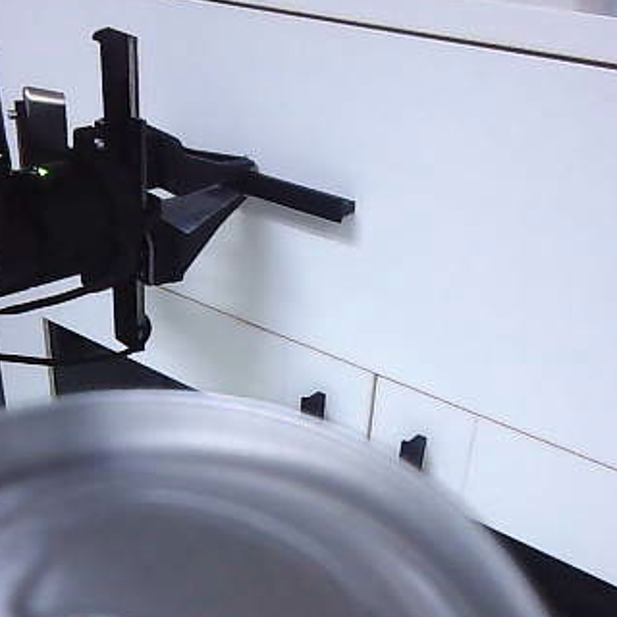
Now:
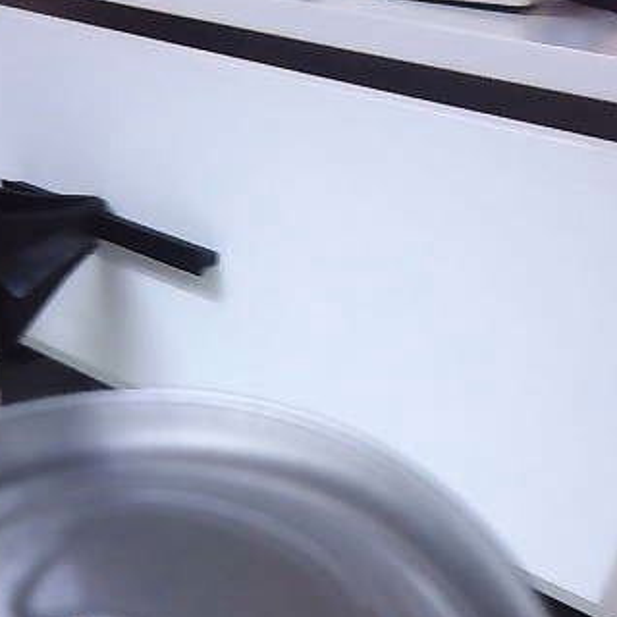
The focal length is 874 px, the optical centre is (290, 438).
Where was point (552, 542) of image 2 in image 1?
[607, 525]
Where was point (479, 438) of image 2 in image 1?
[531, 420]
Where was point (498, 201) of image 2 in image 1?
[552, 177]
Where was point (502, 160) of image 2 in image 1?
[556, 135]
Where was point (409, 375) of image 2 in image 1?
[460, 356]
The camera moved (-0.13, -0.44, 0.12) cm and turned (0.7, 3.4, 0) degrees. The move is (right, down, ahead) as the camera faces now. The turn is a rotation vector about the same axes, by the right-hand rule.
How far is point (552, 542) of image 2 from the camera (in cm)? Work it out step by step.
Same point in image 1: (607, 525)
Lens distortion: small
With the camera's turn undone = (607, 525) rotated by (-0.7, -3.4, 0) degrees = (550, 534)
Parallax in y = 534 − 542 = -8 px, too small to triangulate
Depth ≈ 48.6 cm
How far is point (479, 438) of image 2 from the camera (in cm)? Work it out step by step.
Same point in image 1: (531, 420)
Lens distortion: small
With the camera's turn undone = (531, 420) rotated by (-0.7, -3.4, 0) degrees = (476, 431)
Parallax in y = 431 − 438 = -7 px, too small to triangulate
Depth ≈ 48.7 cm
